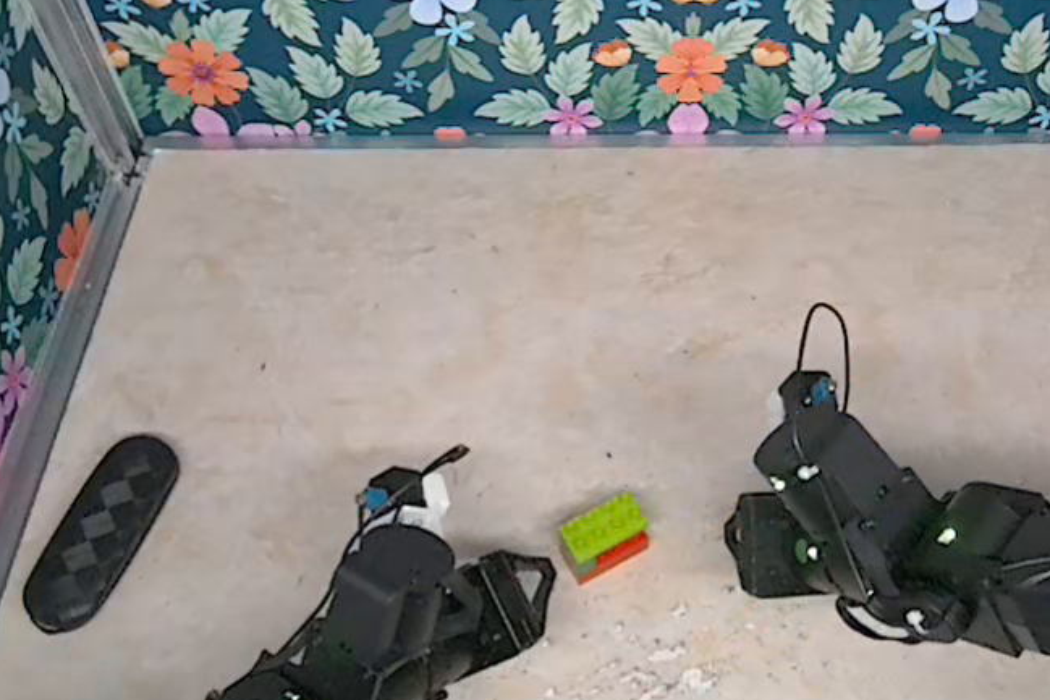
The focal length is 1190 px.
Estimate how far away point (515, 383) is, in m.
1.040
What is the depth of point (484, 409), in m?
1.035
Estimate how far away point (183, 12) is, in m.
1.136
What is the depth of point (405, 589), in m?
0.671
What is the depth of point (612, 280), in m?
1.124
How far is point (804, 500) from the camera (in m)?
0.679
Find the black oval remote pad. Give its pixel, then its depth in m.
(133, 482), 0.951 m
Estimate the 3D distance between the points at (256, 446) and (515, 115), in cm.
43.0
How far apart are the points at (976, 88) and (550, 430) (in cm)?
56.4
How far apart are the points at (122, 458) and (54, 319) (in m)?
0.249
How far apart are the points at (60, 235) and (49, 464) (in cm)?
27.0
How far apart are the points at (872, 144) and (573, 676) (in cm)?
64.3
